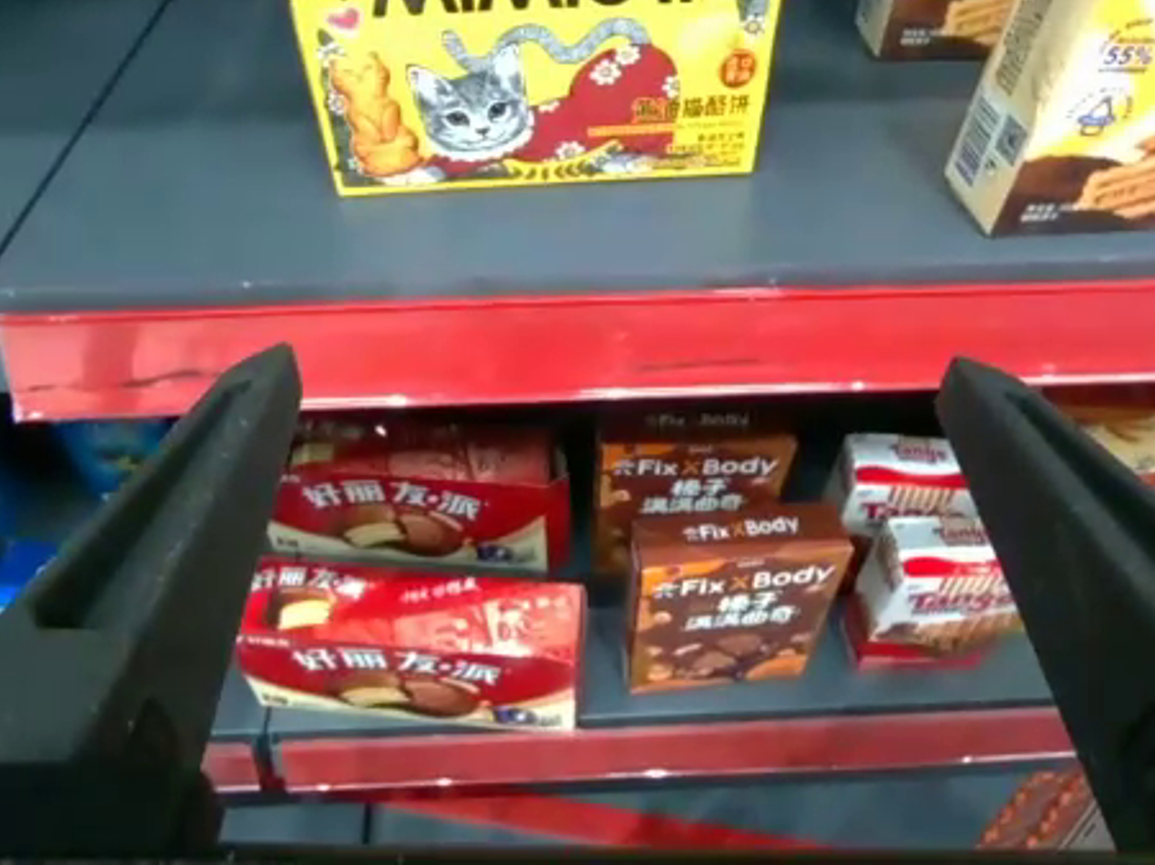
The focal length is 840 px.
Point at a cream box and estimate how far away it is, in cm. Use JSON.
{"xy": [1148, 83], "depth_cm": 30.2}
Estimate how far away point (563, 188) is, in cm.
36.7
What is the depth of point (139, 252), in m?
0.326
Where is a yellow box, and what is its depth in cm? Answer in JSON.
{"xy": [530, 57], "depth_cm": 32.3}
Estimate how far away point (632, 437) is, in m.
0.624
